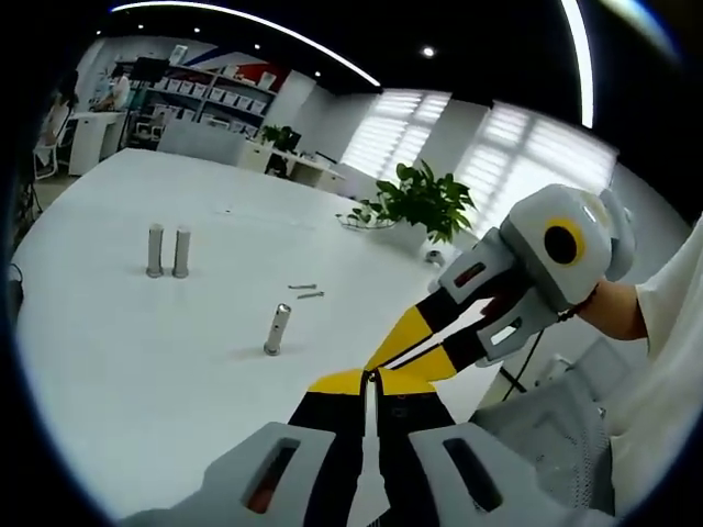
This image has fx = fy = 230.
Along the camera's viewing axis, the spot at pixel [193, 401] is 13 centimeters out.
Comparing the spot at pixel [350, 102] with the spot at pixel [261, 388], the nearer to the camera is the spot at pixel [261, 388].
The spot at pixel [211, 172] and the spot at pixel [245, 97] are 439 centimeters apart.
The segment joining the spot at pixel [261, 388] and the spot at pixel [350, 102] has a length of 529 centimeters.
